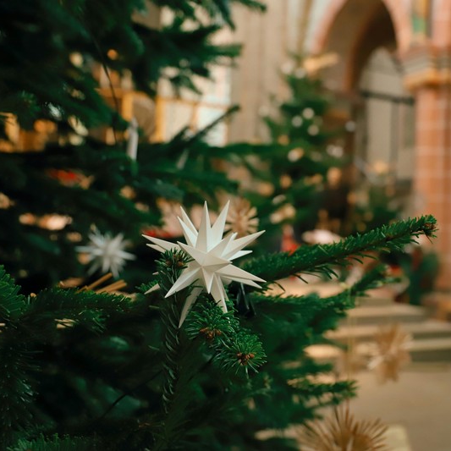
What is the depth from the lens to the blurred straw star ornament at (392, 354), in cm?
146.0
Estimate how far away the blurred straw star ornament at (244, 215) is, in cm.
103.5
